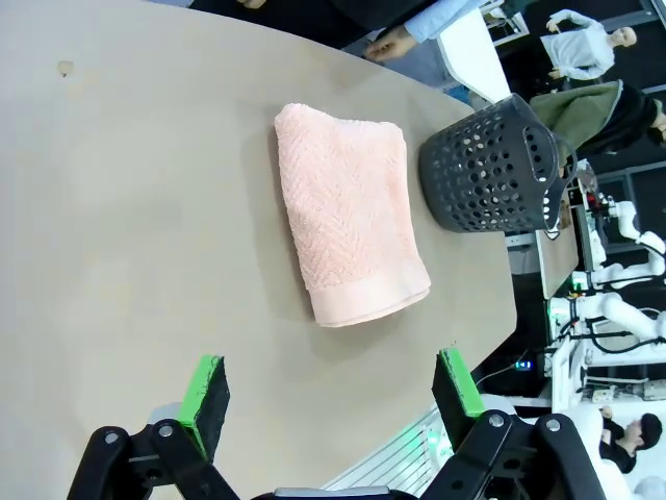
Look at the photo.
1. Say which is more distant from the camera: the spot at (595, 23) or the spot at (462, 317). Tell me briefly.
The spot at (595, 23) is further away.
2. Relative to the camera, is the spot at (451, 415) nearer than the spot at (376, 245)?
yes
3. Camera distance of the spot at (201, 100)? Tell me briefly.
About 364 millimetres.
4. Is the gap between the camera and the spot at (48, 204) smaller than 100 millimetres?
no
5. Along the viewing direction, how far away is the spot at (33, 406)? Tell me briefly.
Depth: 217 millimetres.
